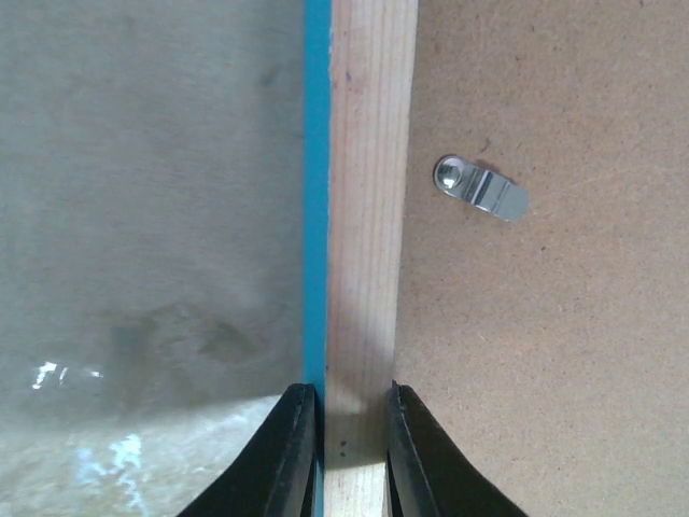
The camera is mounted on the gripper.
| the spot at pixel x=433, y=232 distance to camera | 10.2 centimetres. |
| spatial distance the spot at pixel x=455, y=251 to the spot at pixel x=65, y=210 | 8.5 centimetres. |
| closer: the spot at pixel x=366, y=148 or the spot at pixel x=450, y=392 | The spot at pixel x=366, y=148. |
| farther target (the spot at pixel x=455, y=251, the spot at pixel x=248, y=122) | The spot at pixel x=455, y=251. |
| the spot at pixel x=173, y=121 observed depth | 8.0 centimetres. |
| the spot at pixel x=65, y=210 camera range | 7.8 centimetres. |
